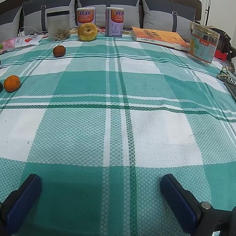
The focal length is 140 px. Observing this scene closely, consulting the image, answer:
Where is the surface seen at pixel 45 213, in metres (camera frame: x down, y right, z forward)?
(0.072, -0.054, 0.078)

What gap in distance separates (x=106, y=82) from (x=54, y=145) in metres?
0.127

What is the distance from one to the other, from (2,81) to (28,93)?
0.113 meters

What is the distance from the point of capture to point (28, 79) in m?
0.215

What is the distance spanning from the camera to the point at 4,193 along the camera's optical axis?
0.263 feet

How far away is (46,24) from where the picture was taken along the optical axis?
962 millimetres

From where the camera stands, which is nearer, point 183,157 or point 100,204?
point 100,204

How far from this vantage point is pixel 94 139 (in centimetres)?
13.4

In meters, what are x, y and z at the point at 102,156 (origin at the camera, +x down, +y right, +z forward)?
(0.034, -0.014, 0.122)

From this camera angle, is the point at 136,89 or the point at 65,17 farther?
the point at 65,17

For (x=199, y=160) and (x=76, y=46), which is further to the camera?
(x=76, y=46)

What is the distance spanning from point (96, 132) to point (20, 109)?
0.114 meters

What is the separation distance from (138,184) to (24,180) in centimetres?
10.0

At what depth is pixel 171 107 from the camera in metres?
0.183

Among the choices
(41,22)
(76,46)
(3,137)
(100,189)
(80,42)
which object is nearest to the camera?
(100,189)

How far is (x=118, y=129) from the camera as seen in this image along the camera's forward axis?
14.6 cm

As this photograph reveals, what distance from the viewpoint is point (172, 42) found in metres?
0.432

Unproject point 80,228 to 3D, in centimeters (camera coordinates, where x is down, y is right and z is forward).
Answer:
(7.8, -2.5, 7.5)

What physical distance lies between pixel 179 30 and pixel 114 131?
4.563 ft

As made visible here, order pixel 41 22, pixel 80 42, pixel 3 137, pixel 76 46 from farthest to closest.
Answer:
pixel 41 22 → pixel 80 42 → pixel 76 46 → pixel 3 137

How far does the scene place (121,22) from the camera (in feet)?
1.396

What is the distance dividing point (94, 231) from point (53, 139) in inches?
3.71

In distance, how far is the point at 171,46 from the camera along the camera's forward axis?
0.431m
